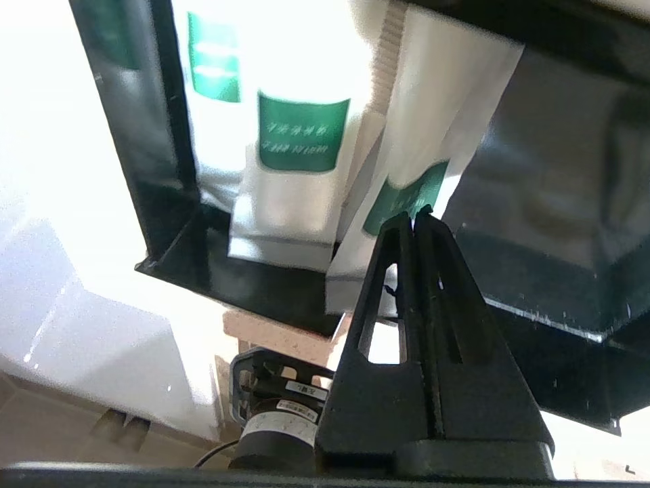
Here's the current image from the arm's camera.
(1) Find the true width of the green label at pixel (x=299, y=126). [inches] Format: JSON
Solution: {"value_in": 1.0}
